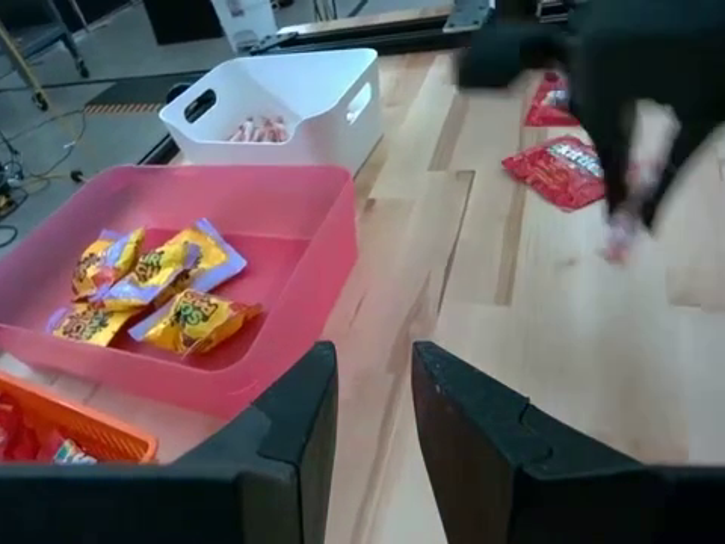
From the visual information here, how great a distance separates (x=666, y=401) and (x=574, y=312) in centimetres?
7.0

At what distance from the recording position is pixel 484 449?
2.71 inches

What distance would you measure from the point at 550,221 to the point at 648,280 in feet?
0.265

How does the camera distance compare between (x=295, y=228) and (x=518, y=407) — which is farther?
(x=295, y=228)

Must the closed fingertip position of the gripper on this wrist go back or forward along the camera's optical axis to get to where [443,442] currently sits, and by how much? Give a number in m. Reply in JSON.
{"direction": "back", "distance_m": 0.025}

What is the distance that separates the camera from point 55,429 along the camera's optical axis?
0.266 metres

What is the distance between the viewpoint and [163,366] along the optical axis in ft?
0.814

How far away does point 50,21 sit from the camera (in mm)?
3867

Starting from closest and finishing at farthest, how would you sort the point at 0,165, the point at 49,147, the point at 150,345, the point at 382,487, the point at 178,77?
the point at 382,487 < the point at 150,345 < the point at 0,165 < the point at 49,147 < the point at 178,77

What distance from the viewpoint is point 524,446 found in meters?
0.063

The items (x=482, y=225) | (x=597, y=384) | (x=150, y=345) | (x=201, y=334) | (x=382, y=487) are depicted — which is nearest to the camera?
(x=382, y=487)

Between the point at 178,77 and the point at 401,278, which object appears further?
the point at 178,77

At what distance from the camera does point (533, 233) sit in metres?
0.364

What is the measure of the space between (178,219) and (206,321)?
0.166 metres

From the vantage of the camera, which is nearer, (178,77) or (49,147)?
(49,147)

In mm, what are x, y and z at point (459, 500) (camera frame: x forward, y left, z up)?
(79, -15, -37)

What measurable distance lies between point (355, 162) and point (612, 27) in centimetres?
30.7

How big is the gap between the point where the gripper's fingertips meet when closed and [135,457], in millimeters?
187

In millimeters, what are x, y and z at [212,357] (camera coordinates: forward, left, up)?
(332, 104, -59)

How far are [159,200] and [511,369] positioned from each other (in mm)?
335

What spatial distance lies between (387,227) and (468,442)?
333 millimetres

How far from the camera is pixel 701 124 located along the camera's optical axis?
0.209 m

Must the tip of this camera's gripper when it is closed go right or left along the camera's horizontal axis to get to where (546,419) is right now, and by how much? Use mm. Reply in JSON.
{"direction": "right", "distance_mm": 23}

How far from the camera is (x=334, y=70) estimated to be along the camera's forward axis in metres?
0.501

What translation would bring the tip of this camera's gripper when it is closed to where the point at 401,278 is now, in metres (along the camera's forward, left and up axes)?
(0.247, -0.024, 0.015)

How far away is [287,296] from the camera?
0.271 meters

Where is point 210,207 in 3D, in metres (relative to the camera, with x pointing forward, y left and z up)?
(0.423, 0.134, 0.056)
